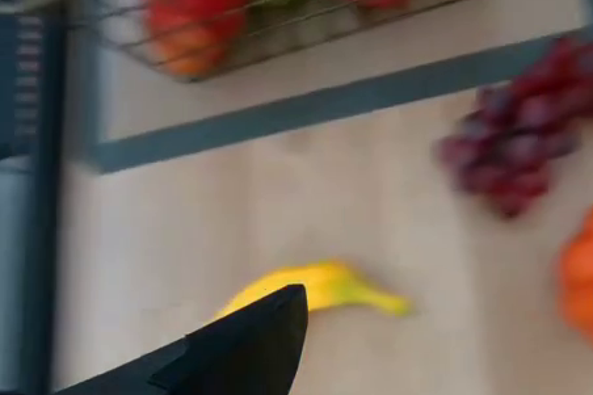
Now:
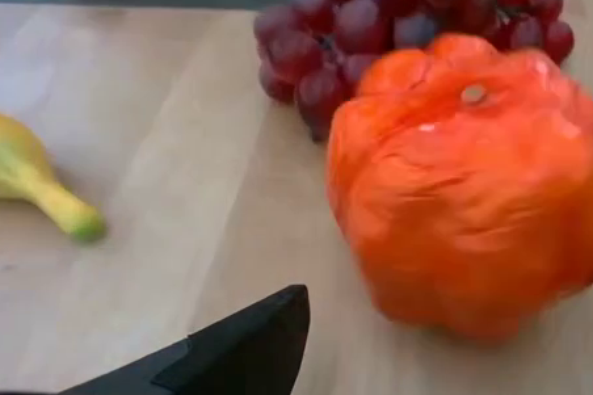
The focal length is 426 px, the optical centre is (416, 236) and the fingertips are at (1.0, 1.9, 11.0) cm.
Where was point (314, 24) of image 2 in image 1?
[489, 155]
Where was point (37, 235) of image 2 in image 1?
[374, 318]
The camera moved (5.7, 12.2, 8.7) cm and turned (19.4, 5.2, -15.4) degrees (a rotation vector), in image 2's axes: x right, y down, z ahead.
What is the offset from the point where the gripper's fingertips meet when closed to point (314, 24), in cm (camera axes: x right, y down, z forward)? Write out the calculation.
In image 1: (489, 155)
Lens distortion: small
Without the rotation = (489, 155) rotated by (-19.4, -5.2, 15.4) degrees = (449, 316)
Shift in y = 316 - 24 = 292 px
Pixels from centre = 316 - 236 = 80 px
Depth = (focal length × move down - pixels from centre × move ahead) / shift = (426 × 12.2 - 80 × 8.7) / 292 = (5197.2 - 696) / 292 = 4501.2 / 292 = 15.4 cm
Right of the camera = (x - centre x) × depth / focal length = (314 - 416) × 15.4 / 426 = -3.7 cm
Down from the camera = (y - centre y) × depth / focal length = (24 - 236) × 15.4 / 426 = -7.7 cm
Offset = (right, down, depth) - fingertips = (-3.7, -7.7, 15.4) - (1.0, 1.9, 11.0) = (-4.7, -9.6, 4.4) cm
Between the fingers? no
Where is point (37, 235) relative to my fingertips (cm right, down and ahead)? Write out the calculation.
In image 1: (374, 318)
Lens distortion: small
Without the rotation = (374, 318) rotated by (-19.4, -5.2, 15.4) degrees = (282, 463)
Shift in x = 282 - 37 = 245 px
Pixels from centre = 282 - 416 = -134 px
Depth = (focal length × move right - pixels from centre × move ahead) / shift = (426 × 5.7 - (-134) × 8.7) / 245 = (2428.2 - (-1165.8)) / 245 = 3594 / 245 = 14.7 cm
Right of the camera ≈ -13.3 cm
Down from the camera ≈ 0.0 cm
Offset = (right, down, depth) - fingertips = (-13.3, 0.0, 14.7) - (1.0, 1.9, 11.0) = (-14.3, -1.9, 3.7) cm
Between the fingers? no
